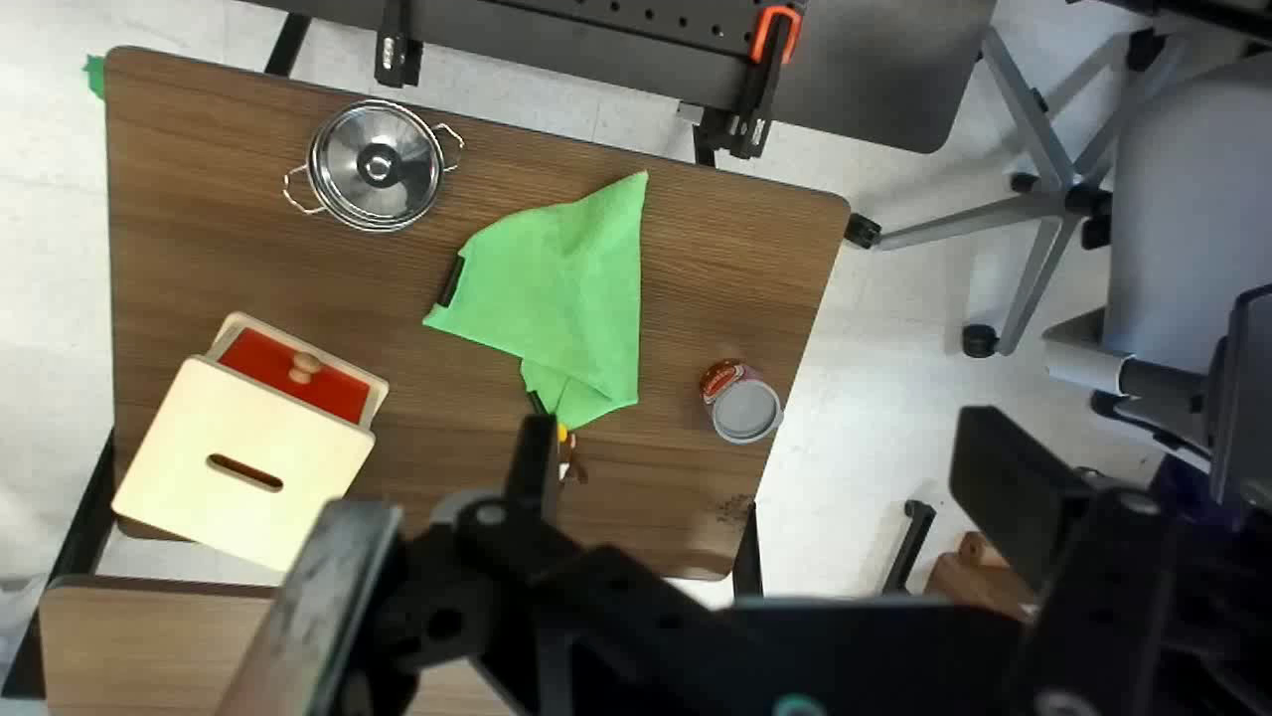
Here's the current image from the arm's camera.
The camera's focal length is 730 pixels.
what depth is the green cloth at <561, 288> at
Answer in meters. around 0.623 meters
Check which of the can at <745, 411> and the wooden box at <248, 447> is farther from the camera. the can
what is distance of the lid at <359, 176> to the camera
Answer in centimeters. around 56.0 centimeters
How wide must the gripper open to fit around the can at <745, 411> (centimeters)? around 6.7 centimeters
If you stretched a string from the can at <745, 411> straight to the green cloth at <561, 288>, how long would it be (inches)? around 8.2 inches
